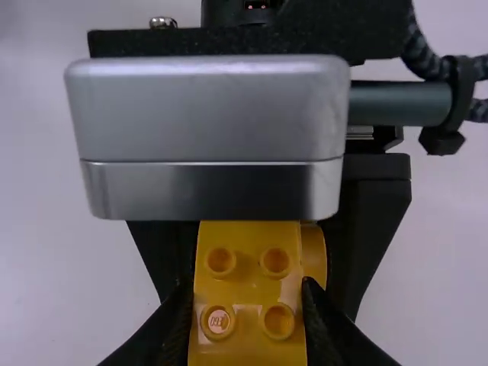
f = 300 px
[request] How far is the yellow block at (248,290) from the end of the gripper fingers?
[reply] Around 1.3cm
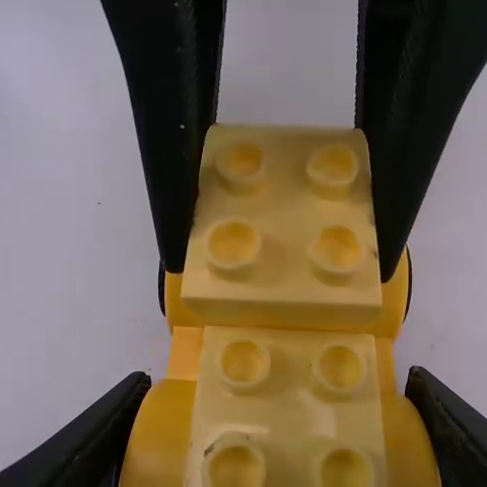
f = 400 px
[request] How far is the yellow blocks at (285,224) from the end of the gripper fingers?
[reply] Around 4.6cm
